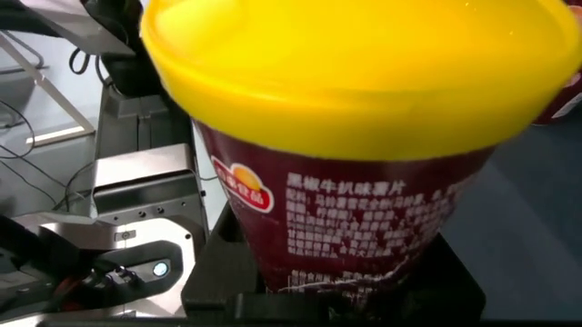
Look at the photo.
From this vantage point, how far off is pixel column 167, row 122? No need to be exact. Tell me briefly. Approximately 46 centimetres.
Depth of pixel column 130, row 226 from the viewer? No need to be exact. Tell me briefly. The depth is 36 centimetres.
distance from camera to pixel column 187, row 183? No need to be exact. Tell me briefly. Around 41 centimetres.
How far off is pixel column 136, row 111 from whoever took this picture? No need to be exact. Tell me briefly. I'd say 47 centimetres.
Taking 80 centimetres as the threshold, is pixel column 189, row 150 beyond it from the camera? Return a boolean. False
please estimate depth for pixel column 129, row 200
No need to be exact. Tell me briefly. Approximately 40 centimetres.
